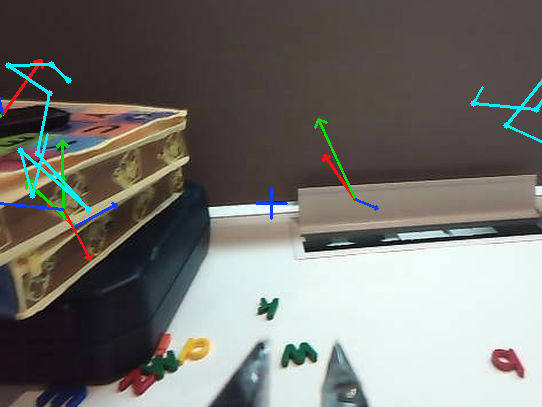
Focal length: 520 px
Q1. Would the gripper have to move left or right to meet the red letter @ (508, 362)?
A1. right

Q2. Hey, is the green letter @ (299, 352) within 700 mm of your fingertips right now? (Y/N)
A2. Y

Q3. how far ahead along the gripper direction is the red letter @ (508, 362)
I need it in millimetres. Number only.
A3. 253

